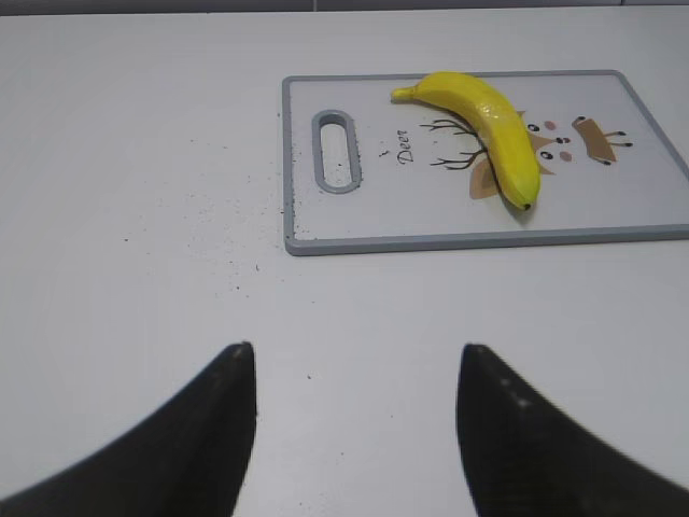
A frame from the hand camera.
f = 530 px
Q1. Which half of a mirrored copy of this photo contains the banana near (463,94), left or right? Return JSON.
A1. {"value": "left"}

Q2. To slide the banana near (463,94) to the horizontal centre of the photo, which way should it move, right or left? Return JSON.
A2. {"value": "left"}

